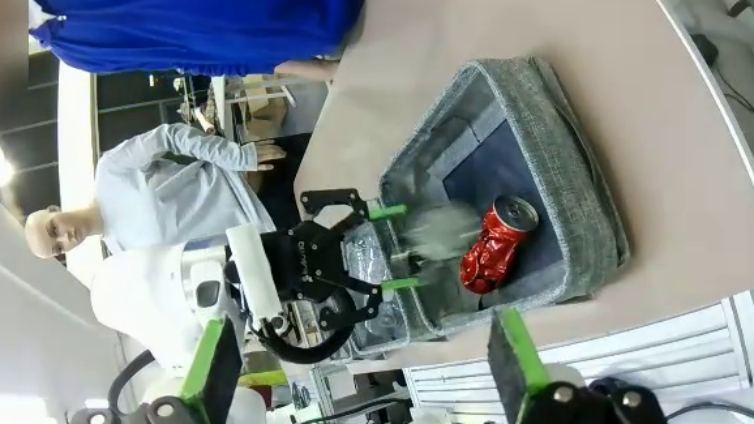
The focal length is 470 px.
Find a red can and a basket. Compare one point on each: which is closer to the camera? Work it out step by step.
Red can: at (495, 242), depth ≈ 47.9 cm
Basket: at (573, 157), depth ≈ 36.5 cm
Depths: 36.5 < 47.9
Closer: basket
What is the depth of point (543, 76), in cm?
41.3
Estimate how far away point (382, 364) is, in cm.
102.9
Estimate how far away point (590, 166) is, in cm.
37.9
